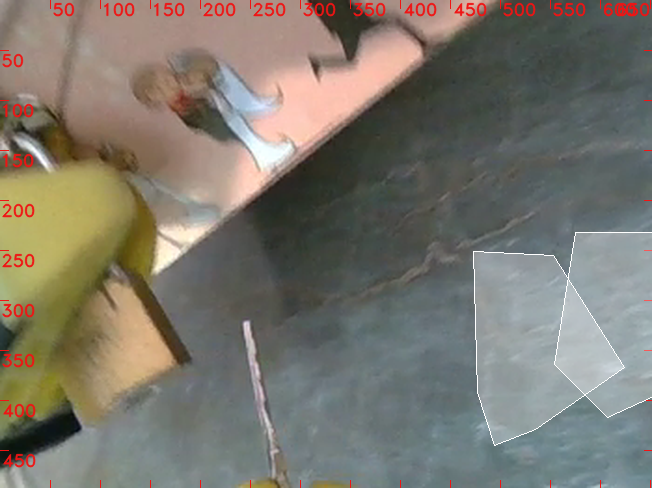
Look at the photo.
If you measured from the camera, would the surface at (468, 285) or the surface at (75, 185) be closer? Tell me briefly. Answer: The surface at (75, 185), it seems.
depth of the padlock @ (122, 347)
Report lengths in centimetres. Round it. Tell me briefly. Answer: Depth: 16 centimeters.
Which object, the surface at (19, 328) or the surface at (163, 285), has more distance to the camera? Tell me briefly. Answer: The surface at (163, 285) lies farther out.
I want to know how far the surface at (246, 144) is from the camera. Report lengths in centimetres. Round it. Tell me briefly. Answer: I'd say 17 centimeters.
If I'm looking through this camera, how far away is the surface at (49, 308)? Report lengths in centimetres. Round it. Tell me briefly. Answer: That's 15 centimeters.
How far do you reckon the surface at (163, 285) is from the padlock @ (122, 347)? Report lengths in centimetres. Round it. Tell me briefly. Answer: 21 centimeters
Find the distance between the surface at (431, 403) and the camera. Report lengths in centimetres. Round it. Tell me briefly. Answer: Roughly 21 centimeters from the viewpoint.
